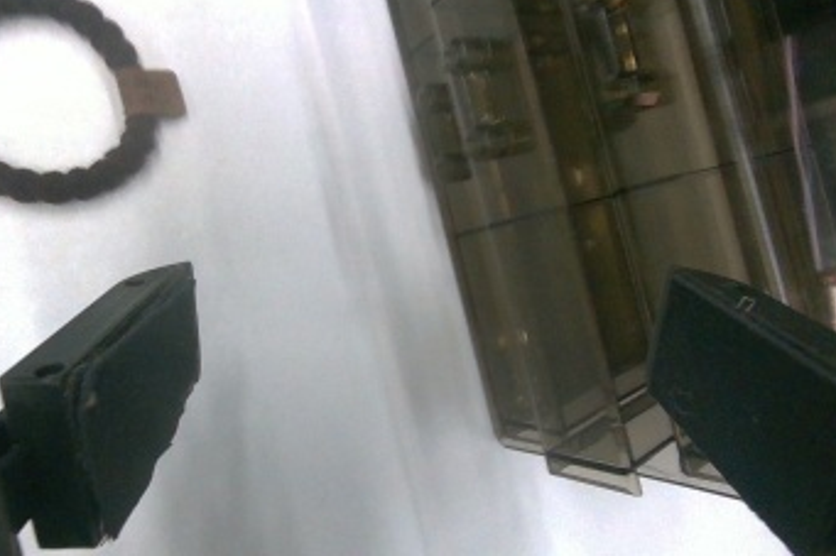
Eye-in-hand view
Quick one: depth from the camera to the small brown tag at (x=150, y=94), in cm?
15.4 cm
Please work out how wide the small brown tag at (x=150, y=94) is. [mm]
16 mm
